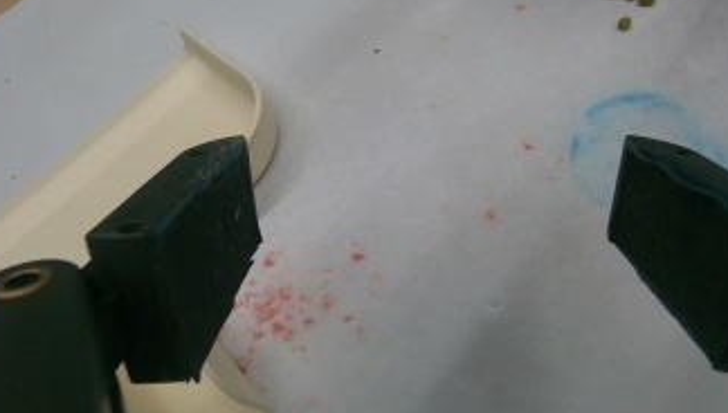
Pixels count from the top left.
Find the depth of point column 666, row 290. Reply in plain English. Maybe 8.3 centimetres.
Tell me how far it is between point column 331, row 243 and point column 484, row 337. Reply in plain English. About 6.1 centimetres.
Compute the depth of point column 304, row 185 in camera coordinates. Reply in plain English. The depth is 18.8 centimetres.
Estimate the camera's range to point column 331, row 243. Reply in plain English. Roughly 17.1 centimetres.
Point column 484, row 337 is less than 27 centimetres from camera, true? Yes
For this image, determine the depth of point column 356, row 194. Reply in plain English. Looks like 17.8 centimetres.
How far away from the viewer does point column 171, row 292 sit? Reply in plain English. 7.7 centimetres from the camera.
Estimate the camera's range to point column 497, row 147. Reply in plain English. Estimated at 16.8 centimetres.
